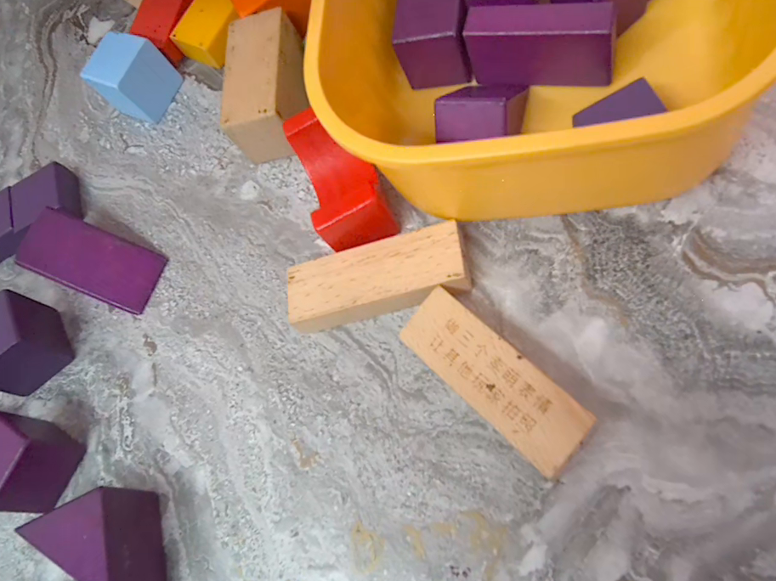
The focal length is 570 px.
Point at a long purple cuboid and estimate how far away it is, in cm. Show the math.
Location: (72, 252)
Endpoints: (27, 233), (153, 287)
Apparent span = sqrt((153 - 27)^2 + (287 - 233)^2) = 137 px
Real span: about 6.5 cm
Distance from the camera = focal length * real span / apparent span = 570 * 6.5 / 137 = 27.0 cm
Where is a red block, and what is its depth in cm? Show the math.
Location: (355, 221)
Endpoints: (310, 109), (363, 243)
Apparent span = sqrt((363 - 310)^2 + (243 - 109)^2) = 144 px
Real span: about 6.0 cm
Distance from the camera = focal length * real span / apparent span = 570 * 6.0 / 144 = 23.8 cm
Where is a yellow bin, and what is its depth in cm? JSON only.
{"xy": [718, 40], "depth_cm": 23.1}
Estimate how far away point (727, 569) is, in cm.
17.8
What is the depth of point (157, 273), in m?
0.28
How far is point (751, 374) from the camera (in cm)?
19.4
